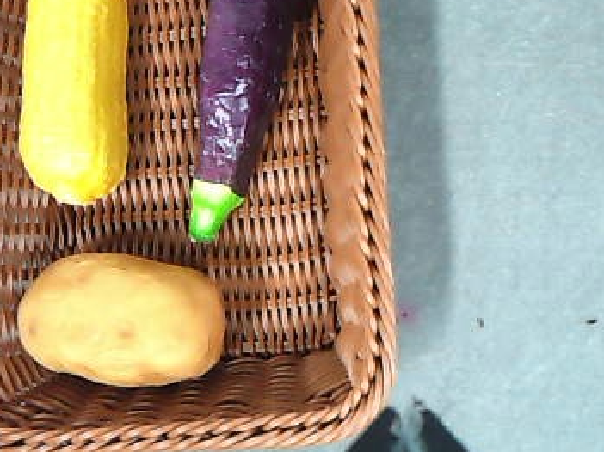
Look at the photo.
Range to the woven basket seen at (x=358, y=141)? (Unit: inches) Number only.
12.1
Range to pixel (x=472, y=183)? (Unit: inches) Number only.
14.4
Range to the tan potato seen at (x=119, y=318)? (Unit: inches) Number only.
13.2
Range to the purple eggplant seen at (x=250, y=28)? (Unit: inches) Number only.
13.9
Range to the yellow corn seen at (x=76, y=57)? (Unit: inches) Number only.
14.3
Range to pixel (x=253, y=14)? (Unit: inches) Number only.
13.8
